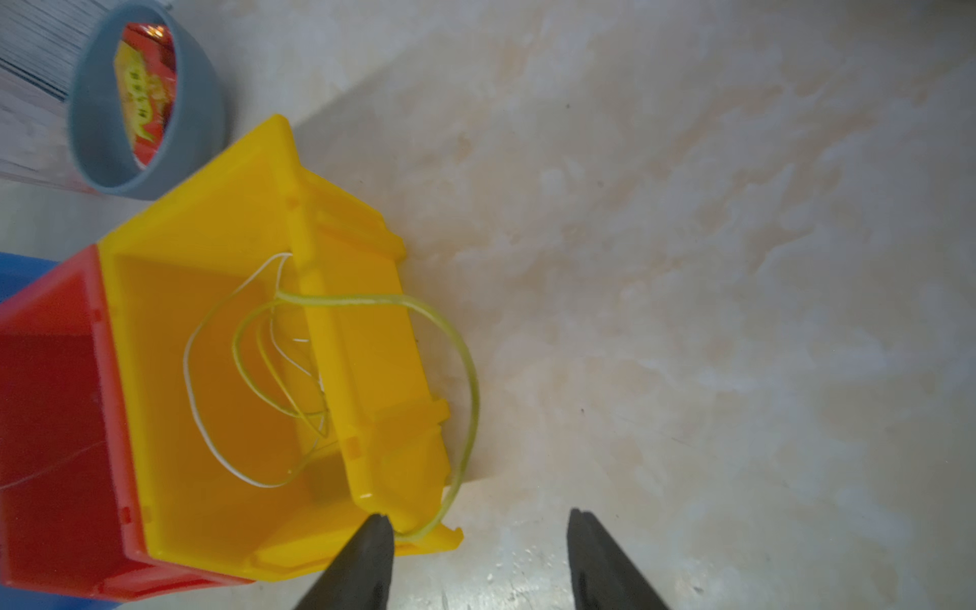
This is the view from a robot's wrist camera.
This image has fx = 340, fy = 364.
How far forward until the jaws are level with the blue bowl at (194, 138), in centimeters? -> Around 17.9 centimeters to go.
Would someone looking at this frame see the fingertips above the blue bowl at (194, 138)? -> No.
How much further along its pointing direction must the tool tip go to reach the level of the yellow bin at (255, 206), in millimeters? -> Still 104 millimeters.
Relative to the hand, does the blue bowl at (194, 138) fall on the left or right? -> Left, no doubt.
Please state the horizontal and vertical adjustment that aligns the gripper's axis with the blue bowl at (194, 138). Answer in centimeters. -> Move 18.4 centimeters to the left and 9.0 centimeters up.
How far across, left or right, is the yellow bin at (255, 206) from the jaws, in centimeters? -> Around 10.8 centimeters to the left.
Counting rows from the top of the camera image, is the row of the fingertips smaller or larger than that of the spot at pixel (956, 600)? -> The row number is smaller for the fingertips.
